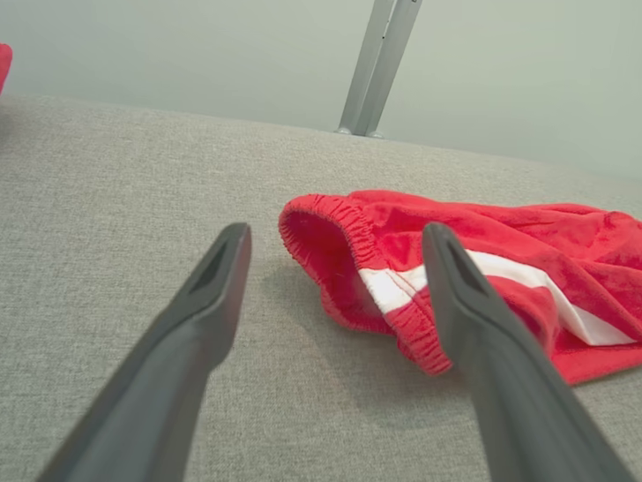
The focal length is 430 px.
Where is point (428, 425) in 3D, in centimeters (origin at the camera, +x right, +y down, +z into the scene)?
(5.1, 8.7, 20.8)

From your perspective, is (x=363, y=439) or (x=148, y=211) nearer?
(x=363, y=439)

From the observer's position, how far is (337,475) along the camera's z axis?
0.182m

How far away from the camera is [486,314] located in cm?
8.1

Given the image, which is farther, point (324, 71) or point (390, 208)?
point (324, 71)

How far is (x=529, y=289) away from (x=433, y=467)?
9.0 centimetres

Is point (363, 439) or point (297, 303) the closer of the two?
point (363, 439)

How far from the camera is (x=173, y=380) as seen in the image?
68 millimetres

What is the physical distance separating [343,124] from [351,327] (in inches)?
23.72

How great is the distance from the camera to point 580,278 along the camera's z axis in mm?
238

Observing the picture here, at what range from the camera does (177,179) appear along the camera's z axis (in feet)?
0.988

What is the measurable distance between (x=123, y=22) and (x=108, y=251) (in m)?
0.493

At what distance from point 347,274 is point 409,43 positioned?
0.599 m

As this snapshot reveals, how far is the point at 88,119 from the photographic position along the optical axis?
1.143 feet

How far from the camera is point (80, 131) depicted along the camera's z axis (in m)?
0.325

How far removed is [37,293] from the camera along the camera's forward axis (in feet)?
0.675

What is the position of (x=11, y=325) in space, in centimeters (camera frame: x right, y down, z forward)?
(-13.9, 3.8, 19.1)

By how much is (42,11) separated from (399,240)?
62.0 cm

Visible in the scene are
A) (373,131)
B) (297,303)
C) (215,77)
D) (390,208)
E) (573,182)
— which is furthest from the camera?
(373,131)

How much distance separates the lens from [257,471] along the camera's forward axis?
0.575ft

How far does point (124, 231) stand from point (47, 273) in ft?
0.154

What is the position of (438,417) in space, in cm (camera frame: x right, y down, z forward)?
(5.7, 8.4, 21.2)

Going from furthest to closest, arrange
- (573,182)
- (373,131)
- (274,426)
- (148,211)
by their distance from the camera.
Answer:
(373,131) > (573,182) > (148,211) > (274,426)
